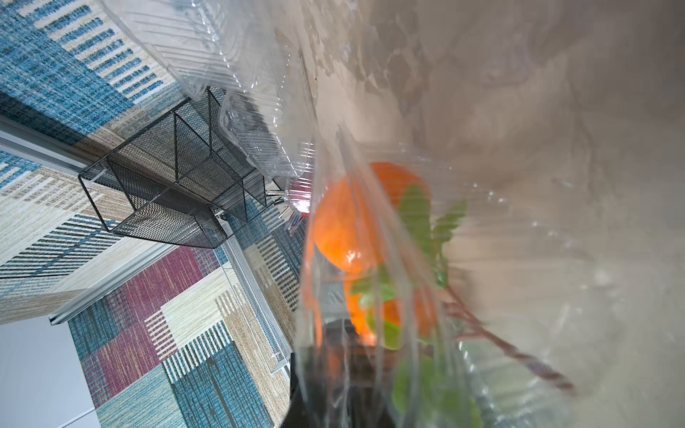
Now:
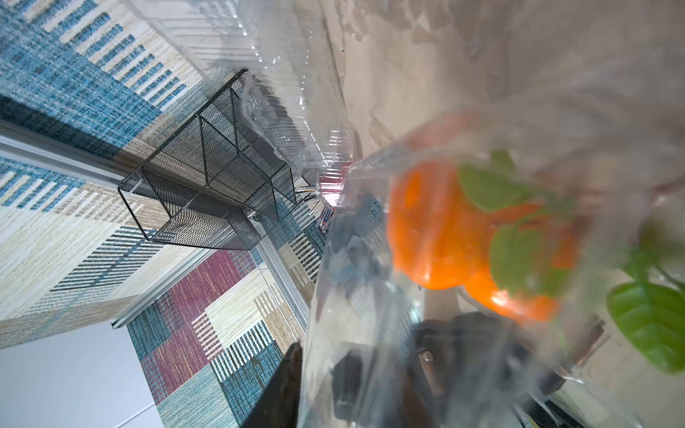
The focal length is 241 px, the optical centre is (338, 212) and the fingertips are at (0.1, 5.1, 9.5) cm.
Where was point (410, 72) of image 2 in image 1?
[364, 112]
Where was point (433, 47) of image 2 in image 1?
[378, 99]
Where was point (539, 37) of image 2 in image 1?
[442, 112]
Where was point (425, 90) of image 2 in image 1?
[375, 128]
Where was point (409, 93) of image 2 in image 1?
[364, 127]
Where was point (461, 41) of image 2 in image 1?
[395, 101]
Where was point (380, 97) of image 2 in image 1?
[344, 123]
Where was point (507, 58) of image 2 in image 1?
[423, 121]
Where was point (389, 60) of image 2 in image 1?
[349, 97]
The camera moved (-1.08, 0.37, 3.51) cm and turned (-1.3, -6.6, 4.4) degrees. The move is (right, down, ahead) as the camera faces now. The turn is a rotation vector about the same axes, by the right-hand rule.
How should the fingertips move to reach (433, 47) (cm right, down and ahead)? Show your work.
Same point in image 1: (378, 99)
Lens distortion: small
Corrected for the turn = (378, 99) rotated by (1.3, 6.6, -4.4) degrees = (398, 85)
Shift in y = 85 - 47 = 38 px
Pixels from centre = 85 - 212 = -127 px
Depth = (focal length * move down - pixels from centre * move ahead) / shift = (241 * 0.37 - (-127) * 3.51) / 38 = (89.17 - (-445.77)) / 38 = 534.94 / 38 = 14.1 cm
Right of the camera ~ 5.6 cm
Down from the camera ~ -9.0 cm
Offset = (right, down, depth) - fingertips = (5.6, -9.0, 14.1) - (0.1, 5.1, 9.5) = (5.5, -14.1, 4.6) cm
Between the fingers? no
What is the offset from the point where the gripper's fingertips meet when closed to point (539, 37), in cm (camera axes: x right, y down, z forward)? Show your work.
Same point in image 1: (442, 112)
Lens distortion: small
Corrected for the turn = (442, 112) rotated by (1.3, 6.6, -4.4) degrees = (469, 90)
Shift in x = 469 - 539 = -70 px
Pixels from centre = 469 - 338 = 131 px
Depth = (focal length * move right - pixels from centre * move ahead) / shift = (241 * (-1.08) - 131 * 3.51) / (-70) = (-260.28 - 459.81) / (-70) = -720.09 / (-70) = 10.3 cm
Right of the camera ~ 8.6 cm
Down from the camera ~ -7.0 cm
Offset = (right, down, depth) - fingertips = (8.6, -7.0, 10.3) - (0.1, 5.1, 9.5) = (8.5, -12.1, 0.8) cm
Between the fingers? no
